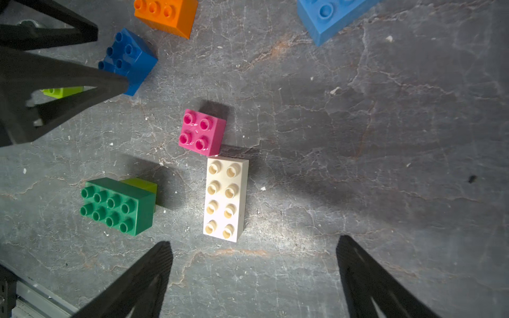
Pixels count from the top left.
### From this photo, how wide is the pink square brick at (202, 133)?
~36 mm

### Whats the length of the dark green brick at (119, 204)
~67 mm

